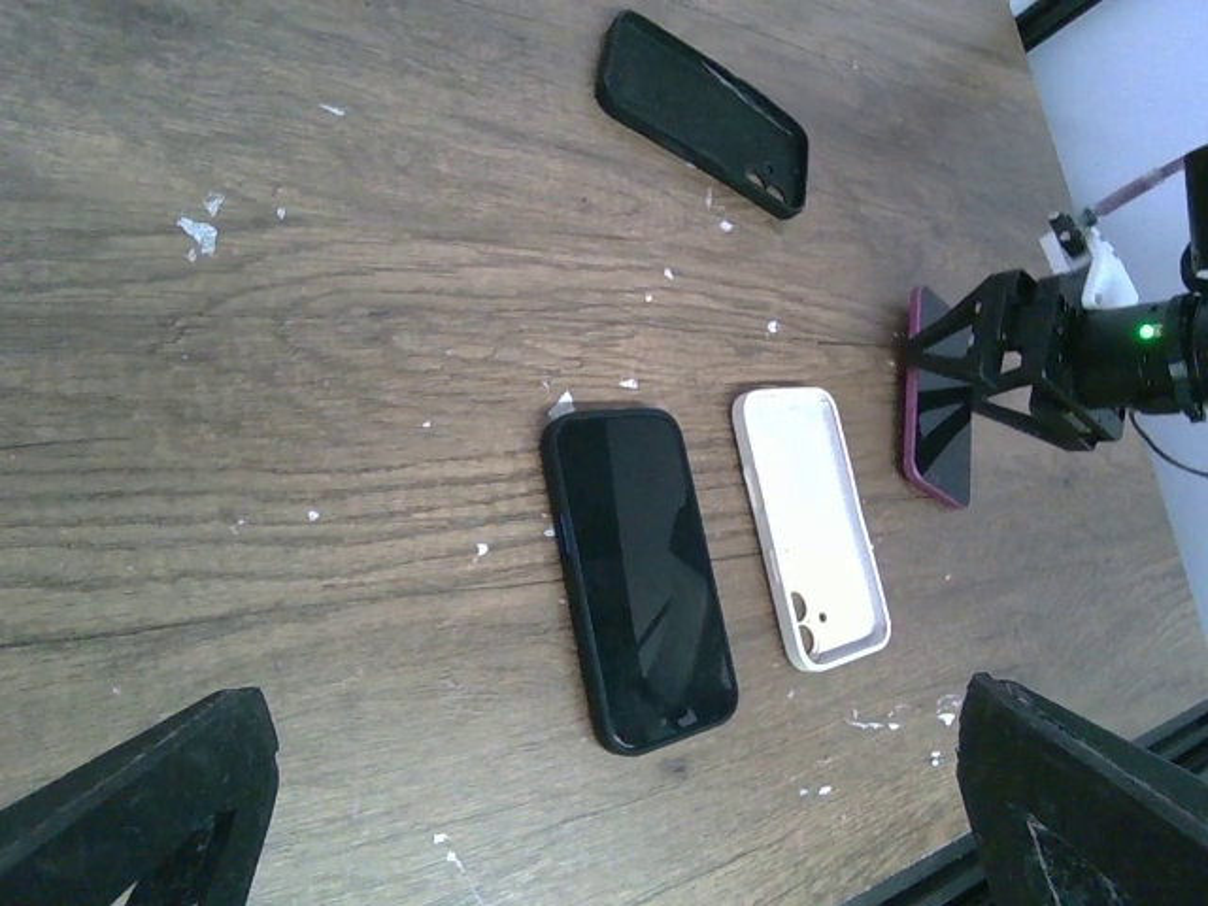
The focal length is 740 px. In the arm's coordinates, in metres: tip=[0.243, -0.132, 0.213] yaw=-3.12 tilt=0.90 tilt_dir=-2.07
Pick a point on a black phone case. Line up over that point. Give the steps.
Black phone case: pixel (661, 85)
Where the gripper would land: (316, 713)
Error right in the picture ≈ 0.152 m
Error up in the picture ≈ 0.345 m
Picture right, in the arm's axes = (cos(yaw), sin(yaw)) = (cos(-3.12), sin(-3.12)) = (-1.000, -0.022)
Picture up, in the arm's axes = (-sin(yaw), cos(yaw)) = (0.022, -1.000)
Move = error right * picture right + error up * picture up = 0.152 * (-1.000, -0.022) + 0.345 * (0.022, -1.000) = (-0.144, -0.348) m
Goal = tip + move = (0.243, -0.132) + (-0.144, -0.348) = (0.099, -0.480) m
Length of the move = sqrt((-0.144)^2 + (-0.348)^2) = 0.377 m
Lined up before moving (within 0.02 m)? 0.377 >= 0.02, so no
